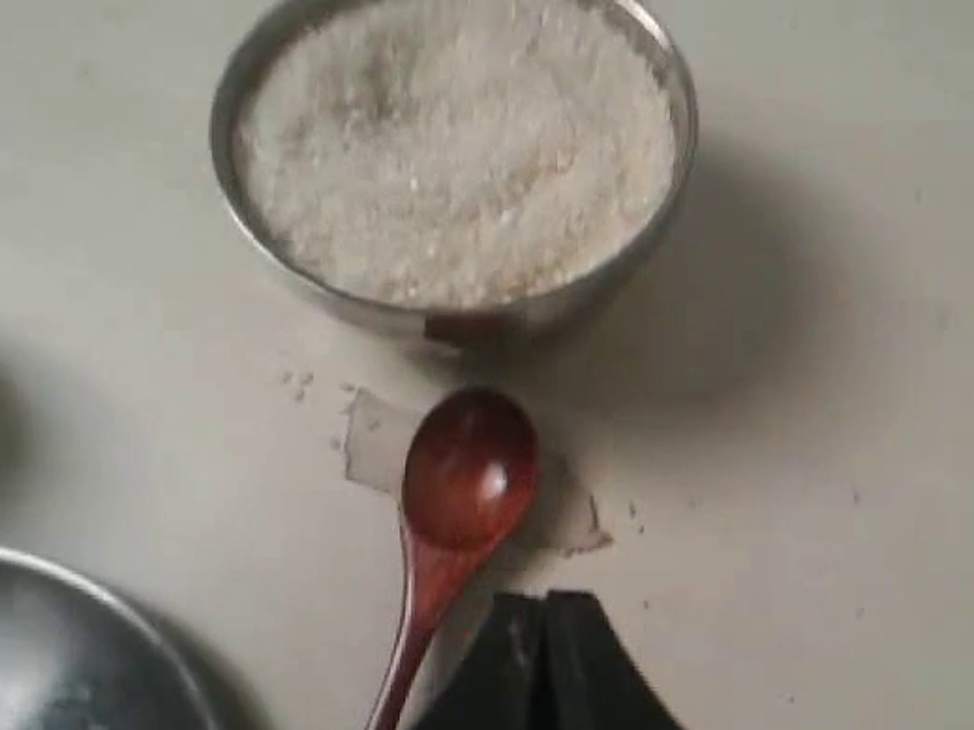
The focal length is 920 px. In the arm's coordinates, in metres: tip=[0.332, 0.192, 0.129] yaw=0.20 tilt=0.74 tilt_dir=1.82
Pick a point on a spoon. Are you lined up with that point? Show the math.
Spoon: pixel (468, 496)
Spot straight below the gripper: (559, 723)
Error right in the image ≈ -0.027 m
Error up in the image ≈ 0.063 m
Image right, in the arm's axes = (cos(yaw), sin(yaw)) = (cos(0.20), sin(0.20)) = (0.980, 0.199)
Image up, in the arm's axes = (-sin(yaw), cos(yaw)) = (-0.199, 0.980)
Move = error right * image right + error up * image up = -0.027 * (0.980, 0.199) + 0.063 * (-0.199, 0.980) = (-0.039, 0.056) m
Goal = tip + move = (0.332, 0.192) + (-0.039, 0.056) = (0.293, 0.248) m
Distance to move = sqrt((-0.039)^2 + 0.056^2) = 0.068 m
Lined up (within 0.02 m)? 0.068 >= 0.02, so no
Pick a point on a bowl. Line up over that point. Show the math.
Bowl: pixel (513, 319)
Spot straight below the gripper: (559, 723)
Error right in the image ≈ -0.012 m
Error up in the image ≈ 0.097 m
Image right, in the arm's axes = (cos(yaw), sin(yaw)) = (cos(0.20), sin(0.20)) = (0.980, 0.199)
Image up, in the arm's axes = (-sin(yaw), cos(yaw)) = (-0.199, 0.980)
Move = error right * image right + error up * image up = -0.012 * (0.980, 0.199) + 0.097 * (-0.199, 0.980) = (-0.031, 0.093) m
Goal = tip + move = (0.332, 0.192) + (-0.031, 0.093) = (0.301, 0.285) m
Distance to move = sqrt((-0.031)^2 + 0.093^2) = 0.098 m
Lined up to begin with (within 0.02 m)? 0.098 >= 0.02, so no
